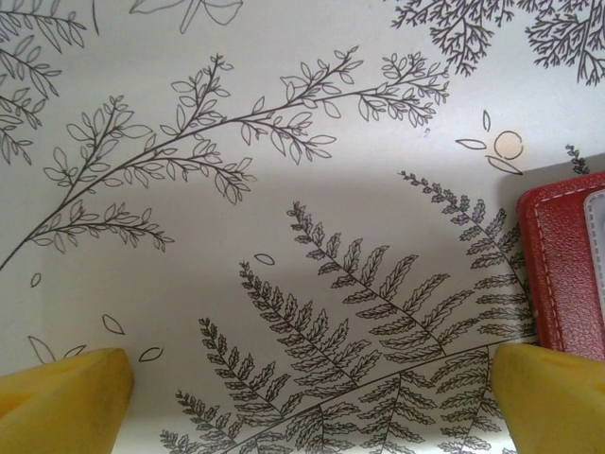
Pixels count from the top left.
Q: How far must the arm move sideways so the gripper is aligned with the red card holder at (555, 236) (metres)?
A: Best guess: 0.060 metres to the right.
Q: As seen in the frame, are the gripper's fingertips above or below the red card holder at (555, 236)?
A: In the frame, the gripper's fingertips are below the red card holder at (555, 236).
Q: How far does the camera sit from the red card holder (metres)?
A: I'd estimate 0.090 metres.
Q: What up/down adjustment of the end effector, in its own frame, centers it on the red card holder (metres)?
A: 0.031 metres up in the tool frame.
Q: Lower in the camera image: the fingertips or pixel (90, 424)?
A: Pixel (90, 424) is lower in the camera image.
